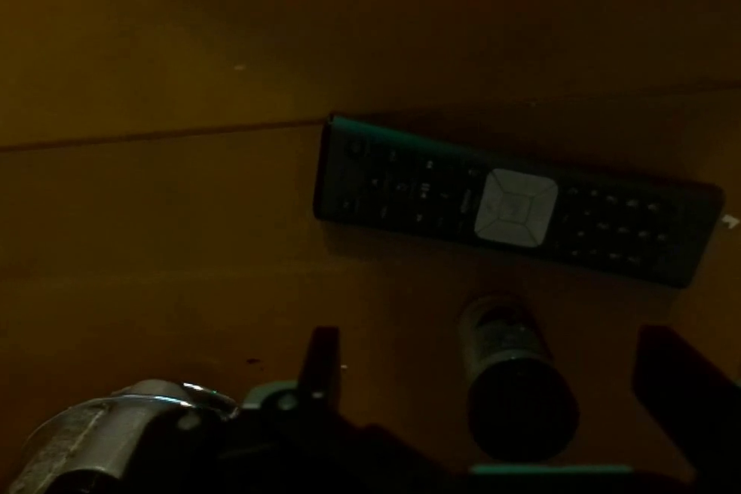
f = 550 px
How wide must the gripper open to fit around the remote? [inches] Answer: 1.7 inches
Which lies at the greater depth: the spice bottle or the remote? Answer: the remote
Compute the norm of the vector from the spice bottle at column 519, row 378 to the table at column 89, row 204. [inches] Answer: 9.6 inches
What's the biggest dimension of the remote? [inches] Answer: 7.4 inches
